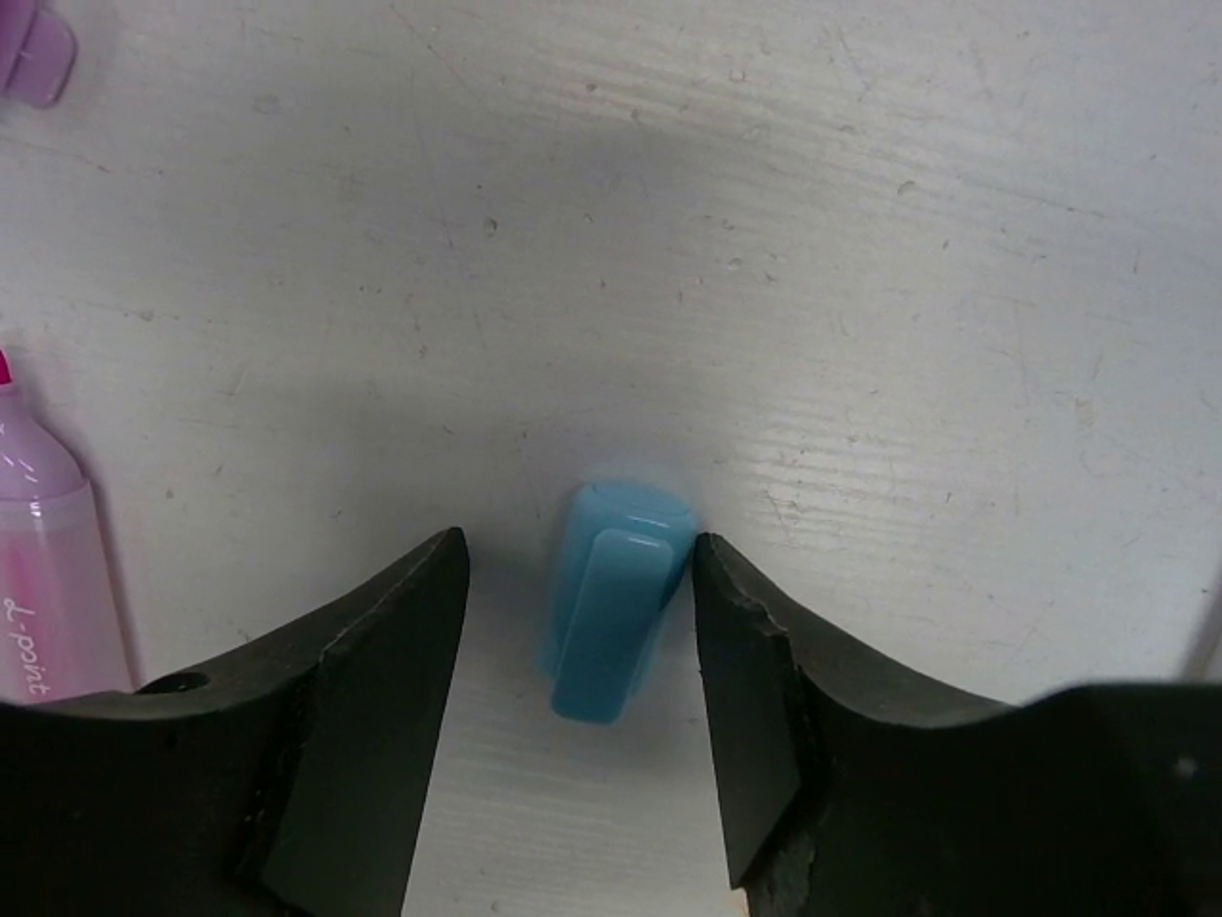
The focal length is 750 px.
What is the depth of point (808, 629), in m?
0.10
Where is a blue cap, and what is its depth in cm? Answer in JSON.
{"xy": [631, 533], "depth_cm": 13.9}
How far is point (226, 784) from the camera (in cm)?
5.7
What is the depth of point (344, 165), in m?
0.13
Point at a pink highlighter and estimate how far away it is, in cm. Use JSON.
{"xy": [62, 648], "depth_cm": 14.2}
